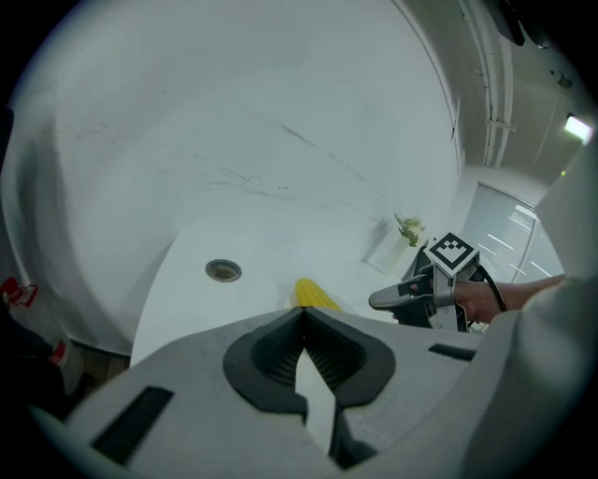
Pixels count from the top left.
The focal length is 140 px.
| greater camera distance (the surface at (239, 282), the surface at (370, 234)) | the surface at (370, 234) |
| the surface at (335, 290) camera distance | 0.351 m |
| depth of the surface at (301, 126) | 0.297 m |
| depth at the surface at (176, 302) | 0.151 m |
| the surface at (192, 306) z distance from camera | 0.160 m |
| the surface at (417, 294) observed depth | 0.181 m |
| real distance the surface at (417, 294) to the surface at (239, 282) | 0.310 m |
